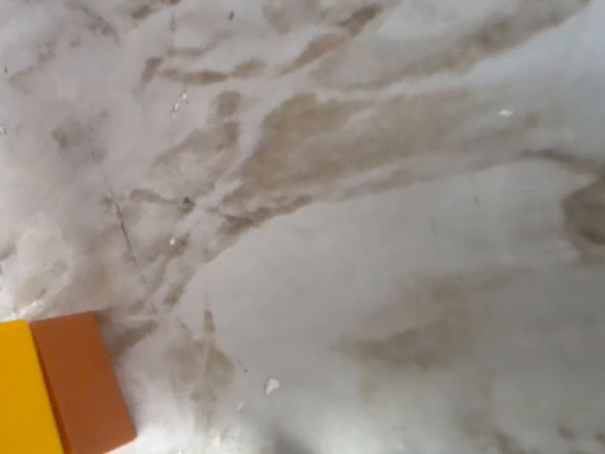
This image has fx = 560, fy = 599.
Operator: distance from the surface at (507, 427) to the surface at (90, 155)?
Robot: Approx. 10.3 cm
Operator: Please report the distance between the lens and the surface at (466, 393).
Robot: Approx. 9.7 cm
Operator: How far does the surface at (93, 45) lie from the point of view of this shot?
Robot: Approx. 13.2 cm
Operator: The surface at (279, 74) is how far from the camera?
Robot: Approx. 11.1 cm
Operator: Find the distance between the surface at (90, 155) and the camera.
Robot: Approx. 13.3 cm
Operator: Distance, the surface at (466, 393) to the surface at (93, 45)?
Robot: Approx. 10.8 cm
